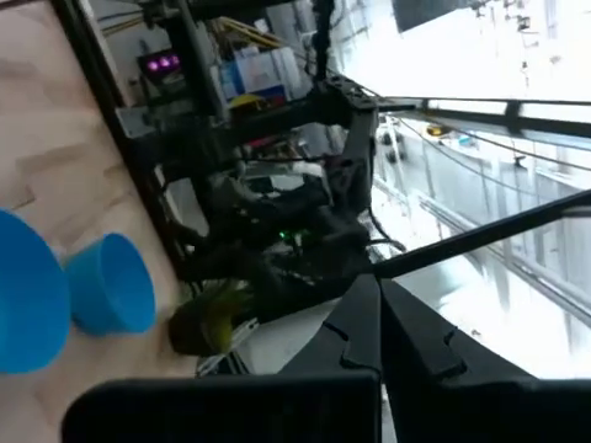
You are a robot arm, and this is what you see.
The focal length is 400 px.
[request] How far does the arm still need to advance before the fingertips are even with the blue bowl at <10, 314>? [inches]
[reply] 7.4
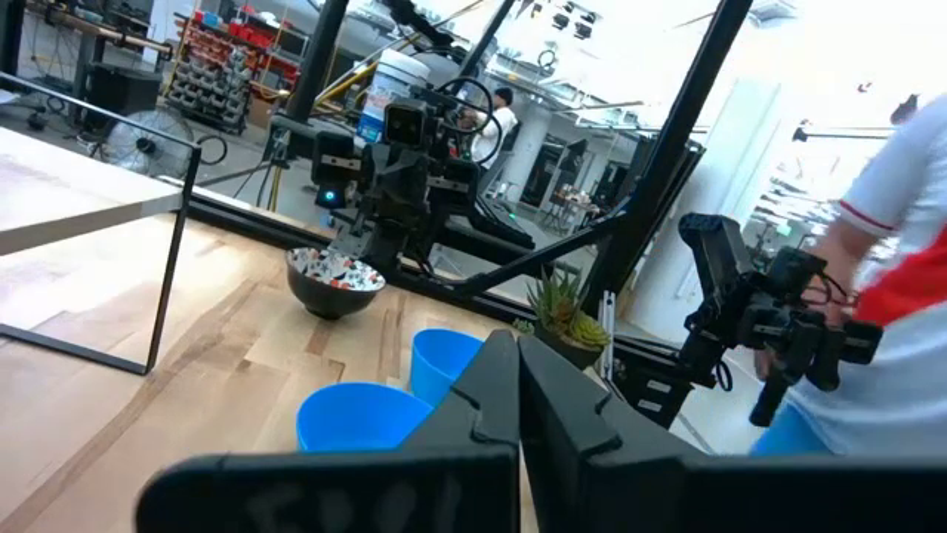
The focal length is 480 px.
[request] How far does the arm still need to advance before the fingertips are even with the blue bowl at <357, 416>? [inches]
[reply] 9.8
